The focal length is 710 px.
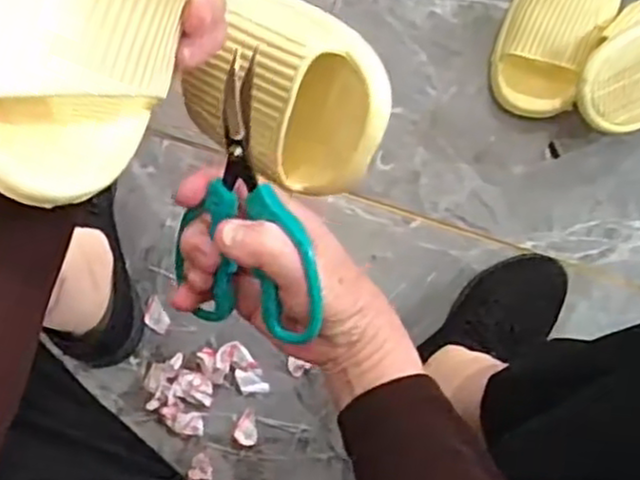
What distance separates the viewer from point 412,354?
0.386 m

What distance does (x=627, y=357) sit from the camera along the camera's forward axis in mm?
408

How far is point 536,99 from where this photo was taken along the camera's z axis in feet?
2.263

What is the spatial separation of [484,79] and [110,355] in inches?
17.39

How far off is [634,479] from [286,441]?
1.211 ft

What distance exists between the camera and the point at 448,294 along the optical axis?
699 millimetres

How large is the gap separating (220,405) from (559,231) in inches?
14.94

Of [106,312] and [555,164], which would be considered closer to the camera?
[106,312]

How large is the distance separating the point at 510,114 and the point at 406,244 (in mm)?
167

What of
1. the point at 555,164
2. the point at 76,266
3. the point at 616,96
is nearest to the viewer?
the point at 76,266

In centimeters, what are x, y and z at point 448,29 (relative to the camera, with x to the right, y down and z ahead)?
(12.7, -20.6, 70.2)

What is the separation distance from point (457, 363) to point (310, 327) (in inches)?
10.31

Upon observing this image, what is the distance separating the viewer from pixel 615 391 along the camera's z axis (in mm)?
406

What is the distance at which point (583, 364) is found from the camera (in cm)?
43.6

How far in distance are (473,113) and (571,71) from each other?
0.099 metres

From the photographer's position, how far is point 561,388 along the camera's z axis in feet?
1.430

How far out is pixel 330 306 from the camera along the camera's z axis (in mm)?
364

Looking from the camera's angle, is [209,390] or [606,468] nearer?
[606,468]

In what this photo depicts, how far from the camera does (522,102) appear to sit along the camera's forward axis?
0.692m

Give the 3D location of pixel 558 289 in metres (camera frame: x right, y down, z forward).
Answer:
(0.237, 0.049, 0.689)

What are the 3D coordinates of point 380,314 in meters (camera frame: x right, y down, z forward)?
(0.033, 0.040, 0.378)

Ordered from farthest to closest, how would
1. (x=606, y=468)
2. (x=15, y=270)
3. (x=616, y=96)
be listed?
(x=616, y=96) > (x=606, y=468) > (x=15, y=270)

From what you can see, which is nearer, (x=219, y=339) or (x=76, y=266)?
(x=76, y=266)
